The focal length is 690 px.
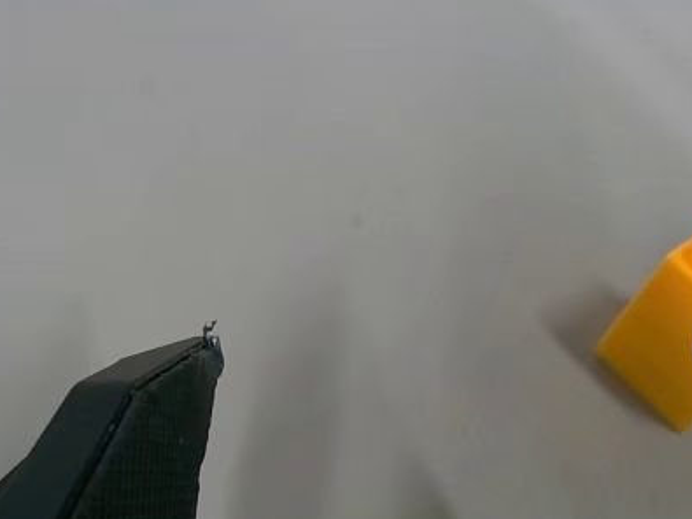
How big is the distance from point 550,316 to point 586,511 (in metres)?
0.060

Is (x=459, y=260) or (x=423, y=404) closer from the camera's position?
(x=423, y=404)

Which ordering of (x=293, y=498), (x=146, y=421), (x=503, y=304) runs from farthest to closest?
(x=503, y=304) > (x=293, y=498) > (x=146, y=421)

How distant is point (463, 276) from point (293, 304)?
51 millimetres

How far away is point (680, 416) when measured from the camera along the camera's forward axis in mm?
165

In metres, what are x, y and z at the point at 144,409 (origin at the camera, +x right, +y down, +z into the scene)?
(-0.021, 0.016, 0.074)

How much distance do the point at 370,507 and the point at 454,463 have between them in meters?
0.023

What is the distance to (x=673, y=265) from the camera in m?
0.152

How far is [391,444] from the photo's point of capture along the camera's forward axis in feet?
0.494

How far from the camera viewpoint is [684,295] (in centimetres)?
15.2

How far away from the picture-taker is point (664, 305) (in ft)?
0.515

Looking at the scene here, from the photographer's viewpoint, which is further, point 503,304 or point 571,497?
point 503,304

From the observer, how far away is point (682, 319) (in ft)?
0.507

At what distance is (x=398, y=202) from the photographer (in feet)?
0.701

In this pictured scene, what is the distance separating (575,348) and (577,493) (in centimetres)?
4.6

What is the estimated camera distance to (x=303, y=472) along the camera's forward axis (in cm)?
14.2

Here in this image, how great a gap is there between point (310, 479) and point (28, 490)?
0.278 feet

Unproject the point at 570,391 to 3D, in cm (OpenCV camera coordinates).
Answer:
(5.7, 3.4, 17.1)

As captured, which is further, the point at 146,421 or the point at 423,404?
the point at 423,404

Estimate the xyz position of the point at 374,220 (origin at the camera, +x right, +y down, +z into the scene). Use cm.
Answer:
(0.9, -1.2, 20.5)

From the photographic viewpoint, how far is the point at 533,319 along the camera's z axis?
0.187 metres

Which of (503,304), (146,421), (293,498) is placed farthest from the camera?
(503,304)

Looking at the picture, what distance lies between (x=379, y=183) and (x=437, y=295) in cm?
4.9
